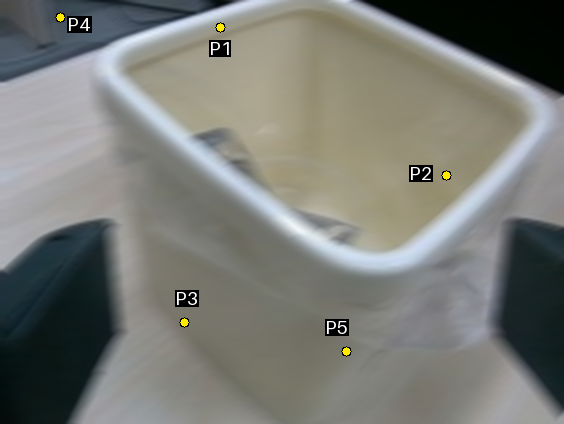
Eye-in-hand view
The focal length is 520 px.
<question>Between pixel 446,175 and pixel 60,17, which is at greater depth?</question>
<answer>Between pixel 446,175 and pixel 60,17, the one lying at greater depth is pixel 60,17.</answer>
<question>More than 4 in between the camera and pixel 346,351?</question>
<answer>yes</answer>
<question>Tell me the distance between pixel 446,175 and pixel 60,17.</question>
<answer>The distance of pixel 446,175 from pixel 60,17 is about 75.4 in.</answer>
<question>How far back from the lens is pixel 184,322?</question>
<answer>The depth of pixel 184,322 is 11.1 in.</answer>
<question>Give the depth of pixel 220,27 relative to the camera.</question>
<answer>The estimated depth of pixel 220,27 from the camera is 10.1 in.</answer>
